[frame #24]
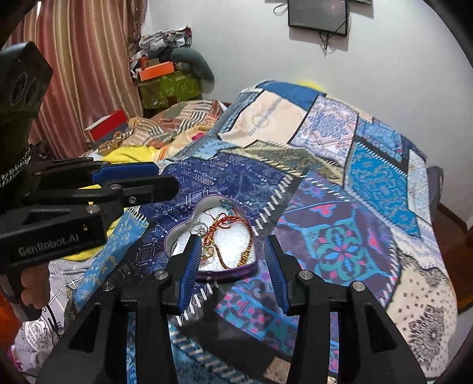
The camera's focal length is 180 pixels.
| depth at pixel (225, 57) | 119.3 centimeters. |
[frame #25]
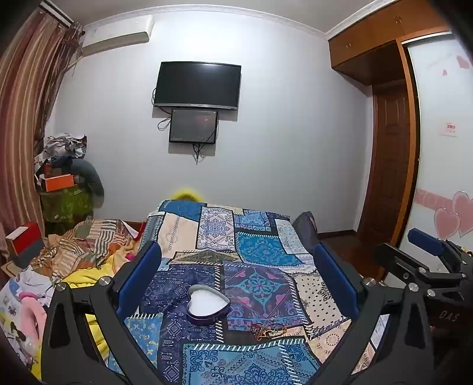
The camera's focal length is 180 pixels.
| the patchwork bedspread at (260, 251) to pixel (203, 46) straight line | 173.4 centimeters. |
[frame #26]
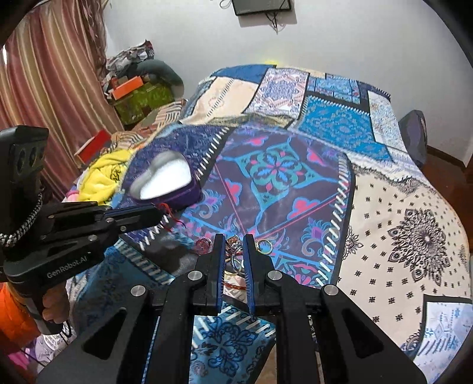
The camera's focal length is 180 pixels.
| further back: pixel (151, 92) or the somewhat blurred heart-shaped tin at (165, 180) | Pixel (151, 92). |
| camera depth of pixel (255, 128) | 29.5 centimeters. |
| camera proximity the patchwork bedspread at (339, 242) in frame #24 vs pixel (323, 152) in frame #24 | The patchwork bedspread at (339, 242) in frame #24. |
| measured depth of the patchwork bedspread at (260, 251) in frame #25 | 73.9 centimeters. |
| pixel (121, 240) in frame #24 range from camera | 22.2 centimeters. |
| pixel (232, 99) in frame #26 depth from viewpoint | 54.6 centimeters. |
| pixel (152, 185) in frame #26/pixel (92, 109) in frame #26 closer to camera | Pixel (152, 185) in frame #26. |
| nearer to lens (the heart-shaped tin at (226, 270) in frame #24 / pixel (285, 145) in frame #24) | The heart-shaped tin at (226, 270) in frame #24. |
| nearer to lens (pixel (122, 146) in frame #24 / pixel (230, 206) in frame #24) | Pixel (230, 206) in frame #24. |
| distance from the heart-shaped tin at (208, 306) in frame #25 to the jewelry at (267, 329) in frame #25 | 13.6 centimeters. |
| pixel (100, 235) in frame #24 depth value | 6.6 centimeters. |
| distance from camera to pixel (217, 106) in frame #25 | 138.1 centimeters. |
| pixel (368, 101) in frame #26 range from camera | 41.4 centimeters. |
